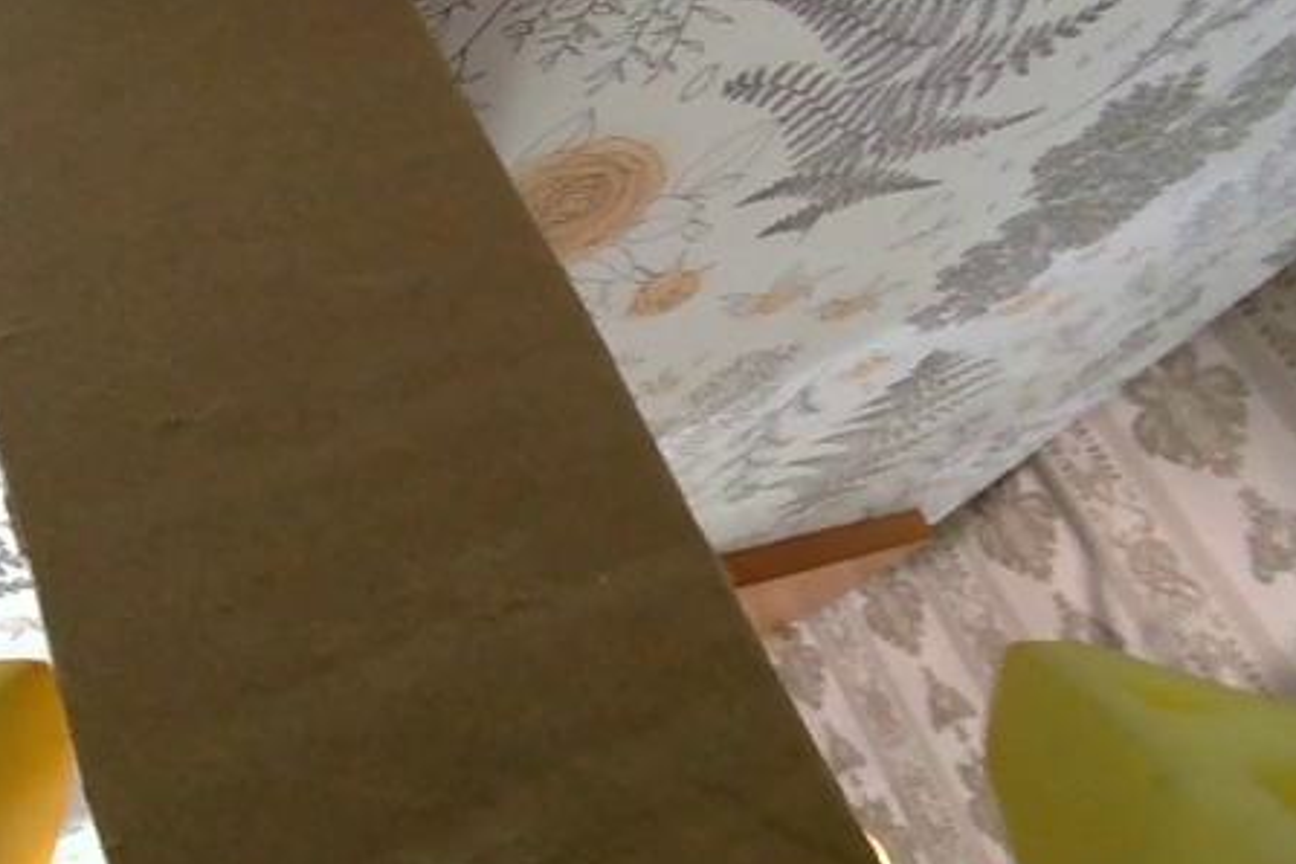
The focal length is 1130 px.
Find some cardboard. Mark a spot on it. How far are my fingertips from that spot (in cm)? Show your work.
Where the fingertips would meet: at (527, 708), depth ≈ 9.4 cm
Cardboard: at (433, 714), depth ≈ 8.1 cm
Forward = object depth − fingertip depth = 8.1 − 9.4 = -1.3 cm
Right of the fingertips ≈ -0.7 cm
Down from the fingertips ≈ -0.4 cm
Straight-line distance = √(forward² + right² + down²) = √((-1.3)² + (-0.7)² + (-0.4)²) = 1.5 cm
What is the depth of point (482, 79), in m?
0.18
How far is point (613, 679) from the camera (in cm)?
8.4
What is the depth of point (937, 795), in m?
0.76
